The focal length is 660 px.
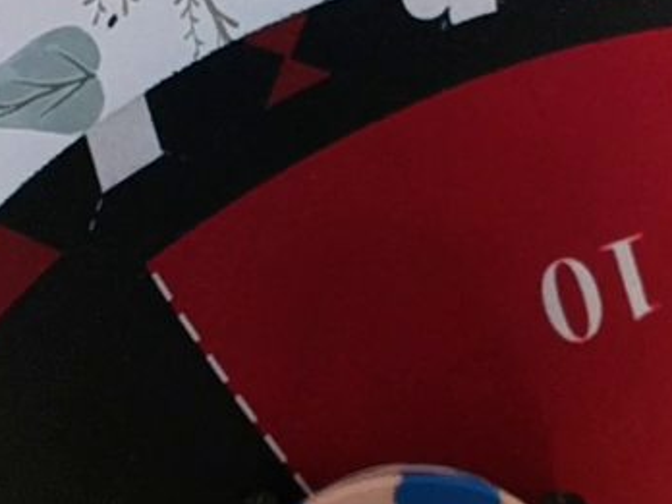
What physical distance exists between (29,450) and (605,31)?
0.120 meters

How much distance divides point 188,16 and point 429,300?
61 mm

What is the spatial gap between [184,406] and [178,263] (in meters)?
0.022

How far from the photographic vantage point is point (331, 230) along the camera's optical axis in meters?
0.100

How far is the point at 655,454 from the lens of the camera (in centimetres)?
9.7

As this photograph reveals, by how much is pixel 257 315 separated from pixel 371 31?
0.156 feet

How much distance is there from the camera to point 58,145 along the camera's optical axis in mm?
104

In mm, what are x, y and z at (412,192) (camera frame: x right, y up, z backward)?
(12, 9, -99)

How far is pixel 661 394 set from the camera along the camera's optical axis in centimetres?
9.7

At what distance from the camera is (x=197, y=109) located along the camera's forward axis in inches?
3.97

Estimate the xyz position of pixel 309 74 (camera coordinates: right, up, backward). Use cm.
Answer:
(-0.4, 2.8, -10.0)

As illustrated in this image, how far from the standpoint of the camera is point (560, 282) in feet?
0.322

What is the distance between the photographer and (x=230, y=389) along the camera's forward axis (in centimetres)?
10.0

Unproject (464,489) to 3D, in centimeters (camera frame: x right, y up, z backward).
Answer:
(1.5, -3.0, -7.8)

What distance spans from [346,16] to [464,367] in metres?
0.058

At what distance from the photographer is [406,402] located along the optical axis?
99 millimetres

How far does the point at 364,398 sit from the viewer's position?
0.099 meters
